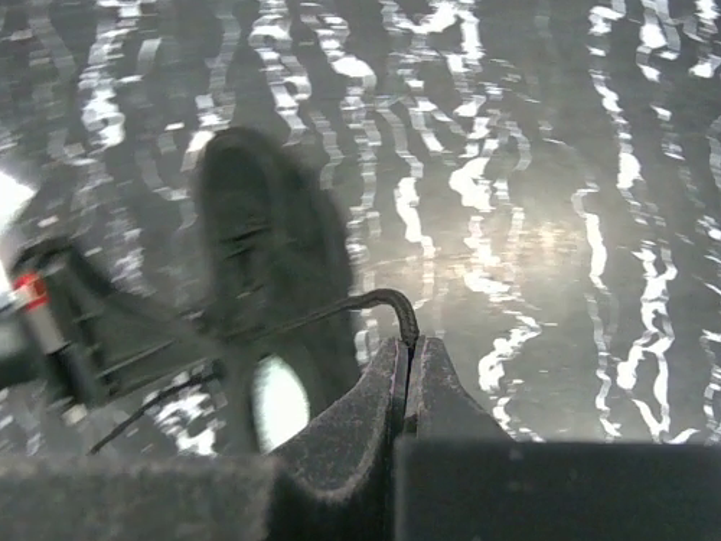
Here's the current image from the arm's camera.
Compute the depth of the spot at (x=583, y=423) in camera coordinates. 0.471 m
Taking depth into account, what's the distance between the spot at (x=702, y=396) and the spot at (x=583, y=423)? 0.095 m
Which is nearer in depth, the spot at (x=348, y=35) or the spot at (x=105, y=387)? the spot at (x=105, y=387)
What's farther from the viewpoint: the spot at (x=100, y=286) or the spot at (x=607, y=44)? the spot at (x=607, y=44)
which is nearer, the spot at (x=277, y=80) or the spot at (x=702, y=396) the spot at (x=702, y=396)
Estimate, in the real 3D scene, the distance from the spot at (x=607, y=44) to the spot at (x=348, y=35). 0.213 m
